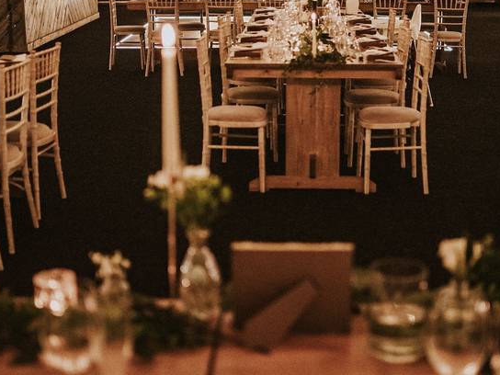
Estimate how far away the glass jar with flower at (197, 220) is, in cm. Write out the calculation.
Edges: (160, 170), (210, 320)
Physical size ≈ 32.3 cm
Size in the image = √((210 - 160)² + (320 - 170)²) = 158 px
Focal length ≈ 830 px
Distance = focal length × physical size / size in the image = 830 × 32.3 / 158 = 169.7 cm
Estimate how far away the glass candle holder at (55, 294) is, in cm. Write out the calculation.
Edges: (56, 268), (56, 315)
Physical size ≈ 9.4 cm
Size in the image = 315 - 268 = 47 px
Distance = focal length × physical size / size in the image = 830 × 9.4 / 47 = 166.0 cm
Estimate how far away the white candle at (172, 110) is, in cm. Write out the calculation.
Edges: (170, 23), (172, 178)
Physical size ≈ 29.4 cm
Size in the image = √((172 - 170)² + (178 - 23)²) = 155 px
Distance = focal length × physical size / size in the image = 830 × 29.4 / 155 = 157.4 cm
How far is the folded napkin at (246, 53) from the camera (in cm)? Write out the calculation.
Edges: (233, 53), (262, 53)
Physical size ≈ 19.4 cm
Size in the image = 262 - 233 = 29 px
Distance = focal length × physical size / size in the image = 830 × 19.4 / 29 = 555.2 cm
